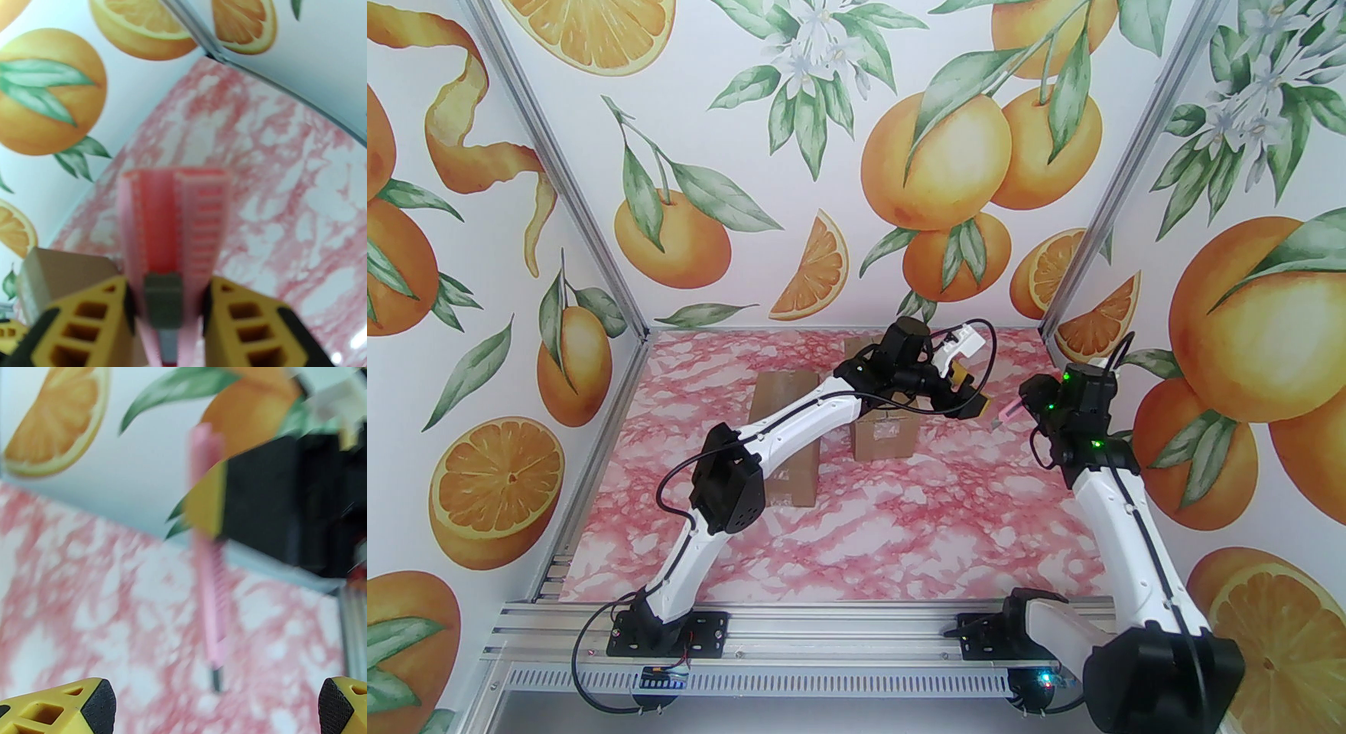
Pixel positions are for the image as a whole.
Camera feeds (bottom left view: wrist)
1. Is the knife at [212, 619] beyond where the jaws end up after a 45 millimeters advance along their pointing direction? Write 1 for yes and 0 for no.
1
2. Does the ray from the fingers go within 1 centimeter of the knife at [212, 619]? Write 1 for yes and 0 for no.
0
